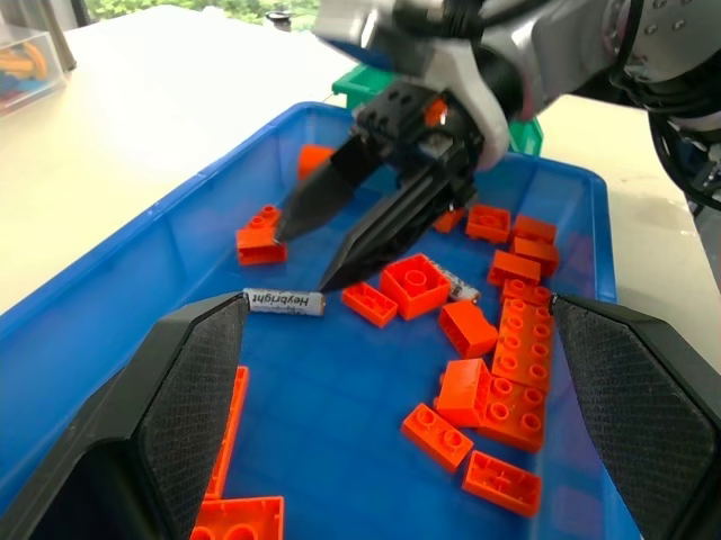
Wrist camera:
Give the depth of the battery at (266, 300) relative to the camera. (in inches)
approximately 9.9 inches

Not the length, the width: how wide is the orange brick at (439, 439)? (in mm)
approximately 17 millimetres

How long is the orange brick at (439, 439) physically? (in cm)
approximately 2.9 centimetres

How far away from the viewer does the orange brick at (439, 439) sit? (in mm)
approximately 196 millimetres

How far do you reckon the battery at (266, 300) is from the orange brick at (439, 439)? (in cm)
approximately 12.0 centimetres

